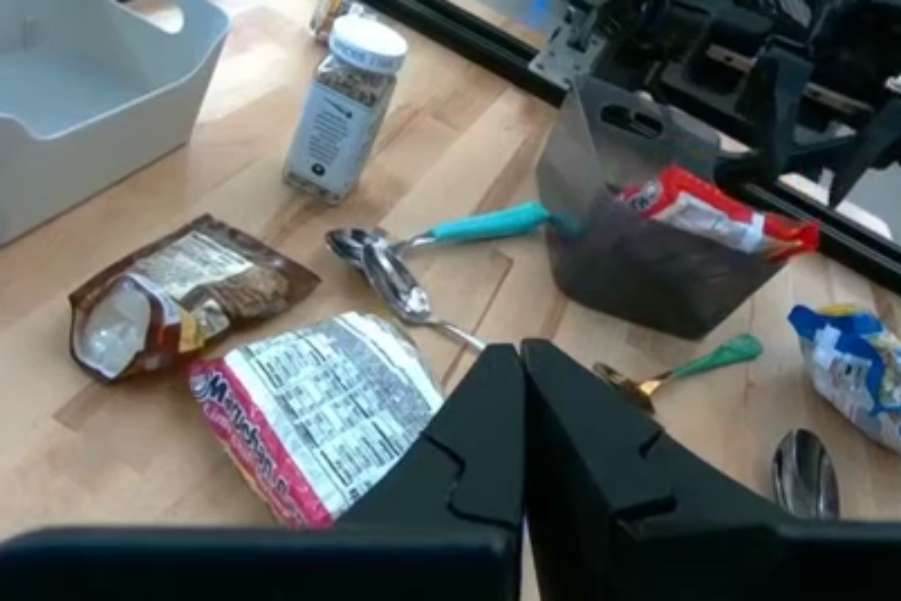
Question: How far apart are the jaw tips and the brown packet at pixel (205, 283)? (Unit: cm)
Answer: 27.4

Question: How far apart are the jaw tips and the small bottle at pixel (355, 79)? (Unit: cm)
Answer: 32.9

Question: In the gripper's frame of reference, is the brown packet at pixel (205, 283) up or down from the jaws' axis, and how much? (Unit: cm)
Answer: down by 8.3

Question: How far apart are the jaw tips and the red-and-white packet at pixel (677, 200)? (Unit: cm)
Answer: 33.2

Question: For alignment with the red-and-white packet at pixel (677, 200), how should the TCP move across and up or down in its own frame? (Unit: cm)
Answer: right by 12.0 and down by 6.3

